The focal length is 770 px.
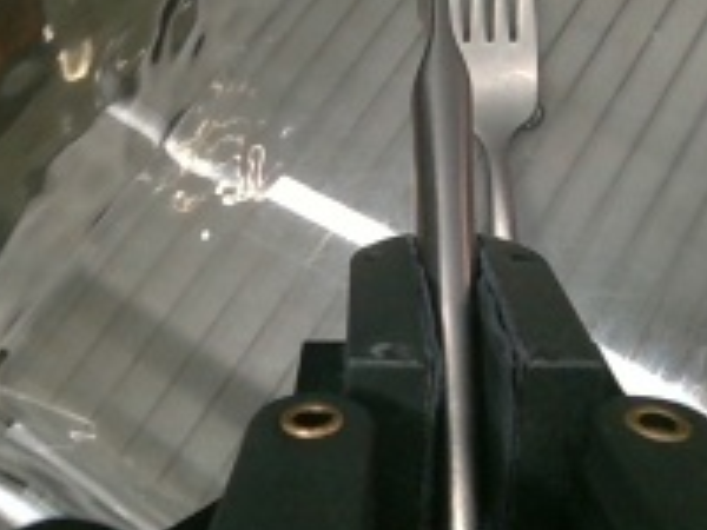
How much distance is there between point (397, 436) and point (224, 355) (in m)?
0.107

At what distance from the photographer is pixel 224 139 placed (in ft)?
0.634

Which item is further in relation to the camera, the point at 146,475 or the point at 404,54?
the point at 404,54

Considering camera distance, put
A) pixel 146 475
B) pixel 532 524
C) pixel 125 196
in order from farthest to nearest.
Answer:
pixel 125 196 > pixel 146 475 > pixel 532 524

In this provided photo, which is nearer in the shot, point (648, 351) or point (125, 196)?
point (648, 351)

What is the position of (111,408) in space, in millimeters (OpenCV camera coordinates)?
(-54, 32, 175)

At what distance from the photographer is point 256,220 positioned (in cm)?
18.6

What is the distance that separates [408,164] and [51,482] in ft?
0.348

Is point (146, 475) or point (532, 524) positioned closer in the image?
point (532, 524)

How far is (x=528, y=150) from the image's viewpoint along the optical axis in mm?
187

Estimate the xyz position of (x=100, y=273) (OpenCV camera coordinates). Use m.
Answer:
(-0.060, 0.002, 0.184)

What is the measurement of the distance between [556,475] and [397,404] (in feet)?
0.055

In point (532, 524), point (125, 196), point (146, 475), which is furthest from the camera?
point (125, 196)

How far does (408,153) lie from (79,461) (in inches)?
4.08

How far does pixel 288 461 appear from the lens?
2.52 inches

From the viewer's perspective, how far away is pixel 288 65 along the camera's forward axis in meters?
0.199

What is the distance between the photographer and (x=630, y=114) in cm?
18.8

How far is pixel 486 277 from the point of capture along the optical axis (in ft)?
0.298

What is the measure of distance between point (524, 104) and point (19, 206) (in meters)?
0.119

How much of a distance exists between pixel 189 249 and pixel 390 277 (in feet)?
0.338

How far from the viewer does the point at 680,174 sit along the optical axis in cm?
18.2

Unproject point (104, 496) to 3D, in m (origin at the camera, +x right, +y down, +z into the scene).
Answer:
(-0.054, 0.050, 0.168)

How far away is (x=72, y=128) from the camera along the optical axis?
164 millimetres
